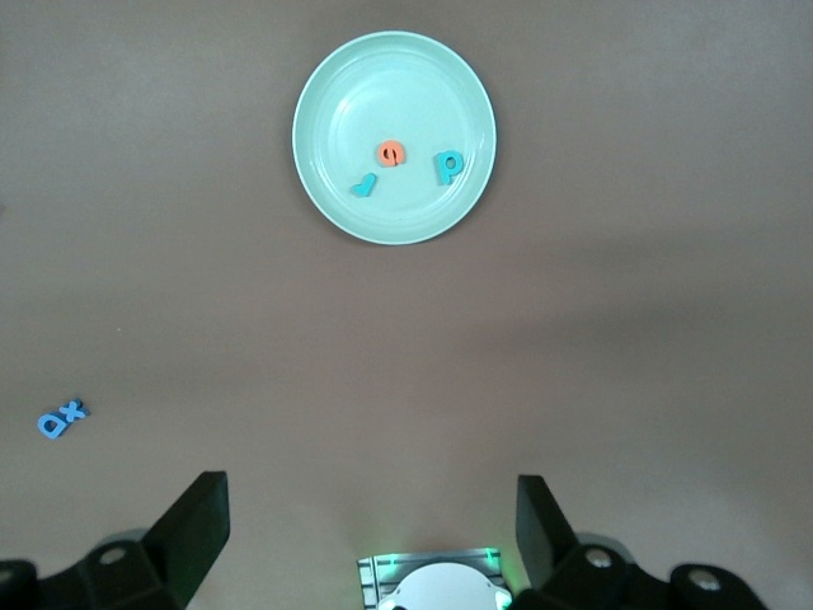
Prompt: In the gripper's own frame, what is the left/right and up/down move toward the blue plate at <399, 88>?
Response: right by 0.2 inches / up by 9.3 inches

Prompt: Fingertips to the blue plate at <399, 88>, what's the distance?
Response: approximately 16.5 inches

